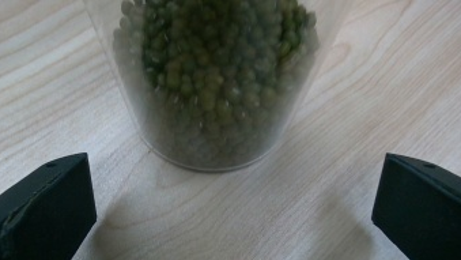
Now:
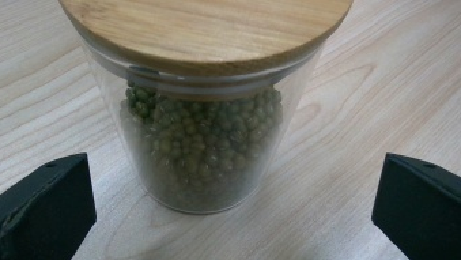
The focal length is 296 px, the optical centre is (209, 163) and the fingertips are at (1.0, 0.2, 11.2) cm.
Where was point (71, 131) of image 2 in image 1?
[59, 82]
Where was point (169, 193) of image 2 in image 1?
[178, 146]
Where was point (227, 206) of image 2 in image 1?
[247, 161]
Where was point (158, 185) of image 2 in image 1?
[165, 136]
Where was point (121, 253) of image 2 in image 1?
[124, 219]
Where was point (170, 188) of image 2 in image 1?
[180, 137]
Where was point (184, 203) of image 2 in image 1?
[196, 158]
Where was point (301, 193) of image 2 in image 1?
[332, 146]
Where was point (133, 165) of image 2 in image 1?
[134, 117]
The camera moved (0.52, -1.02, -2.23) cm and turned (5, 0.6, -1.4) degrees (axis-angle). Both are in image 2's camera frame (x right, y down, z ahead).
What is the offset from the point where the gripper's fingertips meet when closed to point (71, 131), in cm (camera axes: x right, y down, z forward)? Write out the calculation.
In image 1: (59, 82)
Lens distortion: small
With the camera's turn undone = (59, 82) rotated by (-5, -0.6, 1.4) degrees = (60, 105)
Parallax in y = 105 − 131 = -26 px
Pixels from centre = 105 − 163 = -58 px
Depth = (focal length × move down − pixels from centre × move ahead) / parallax = (296 × (-1.02) − (-58) × (-2.23)) / (-26) = (-301.92 − 129.34) / (-26) = -431.26 / (-26) = 16.6 cm
Right of the camera = (x − centre x) × depth / focal length = (71 − 209) × 16.6 / 296 = -7.7 cm
Down from the camera = (y − centre y) × depth / focal length = (131 − 163) × 16.6 / 296 = -1.8 cm
Offset = (right, down, depth) − fingertips = (-7.7, -1.8, 16.6) − (1.0, 0.2, 11.2) = (-8.7, -2.0, 5.4) cm
Between the fingers? no
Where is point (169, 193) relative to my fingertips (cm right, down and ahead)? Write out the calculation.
In image 1: (178, 146)
Lens distortion: small
With the camera's turn undone = (178, 146) rotated by (-5, -0.6, 1.4) degrees = (175, 171)
Parallax in y = 171 − 193 = -22 px
Pixels from centre = 171 − 163 = 8 px
Depth = (focal length × move down − pixels from centre × move ahead) / parallax = (296 × (-1.02) − 8 × (-2.23)) / (-22) = (-301.92 − (-17.84)) / (-22) = -284.08 / (-22) = 12.9 cm
Right of the camera = (x − centre x) × depth / focal length = (169 − 209) × 12.9 / 296 = -1.7 cm
Down from the camera = (y − centre y) × depth / focal length = (193 − 163) × 12.9 / 296 = 1.3 cm
Offset = (right, down, depth) − fingertips = (-1.7, 1.3, 12.9) − (1.0, 0.2, 11.2) = (-2.7, 1.1, 1.7) cm
Between the fingers? maybe
